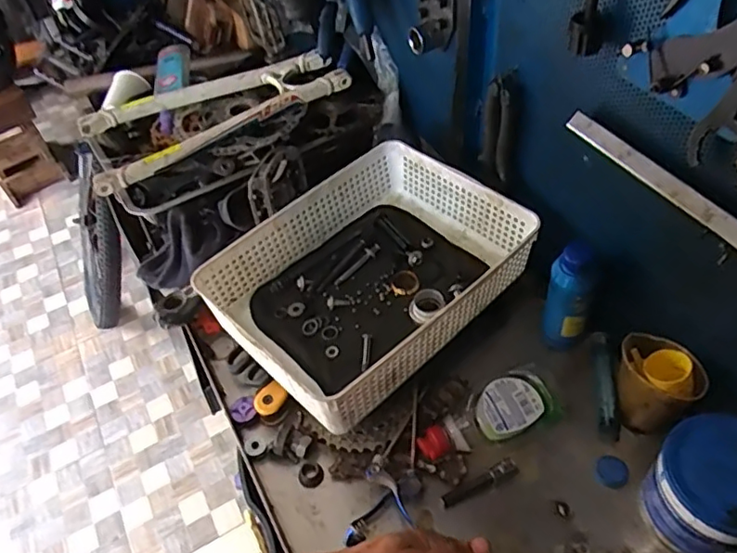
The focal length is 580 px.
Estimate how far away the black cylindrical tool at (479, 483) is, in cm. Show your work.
Edge pixels: (441, 504), (515, 463)
Real size across the view: about 8.6 cm
Size in pixels = sqrt((515 - 441)^2 + (504 - 463)^2) = 85 px
Depth = focal length * real size / size in pixels = 580 * 8.6 / 85 = 58.7 cm
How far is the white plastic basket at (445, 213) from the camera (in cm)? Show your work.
Edge pixels: (258, 363), (468, 175)
Real size across the view: about 33.2 cm
Size in pixels = sqrt((468 - 258)^2 + (363 - 175)^2) = 282 px
Depth = focal length * real size / size in pixels = 580 * 33.2 / 282 = 68.3 cm
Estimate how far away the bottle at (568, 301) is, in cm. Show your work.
Edge pixels: (579, 241), (559, 349)
Real size across the view: about 11.9 cm
Size in pixels = sqrt((579 - 559)^2 + (349 - 241)^2) = 110 px
Depth = focal length * real size / size in pixels = 580 * 11.9 / 110 = 62.7 cm
